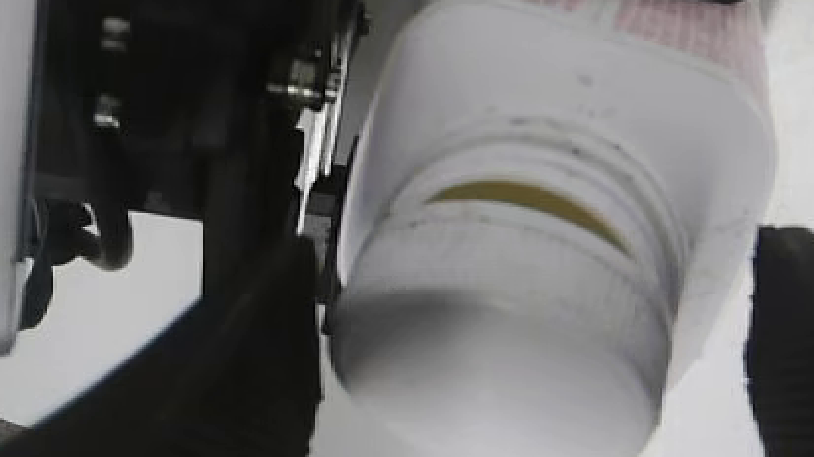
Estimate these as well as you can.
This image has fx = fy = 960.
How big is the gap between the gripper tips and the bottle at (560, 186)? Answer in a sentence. From the end effector fingertips to the bottle at (560, 186) it is 2.0 cm.
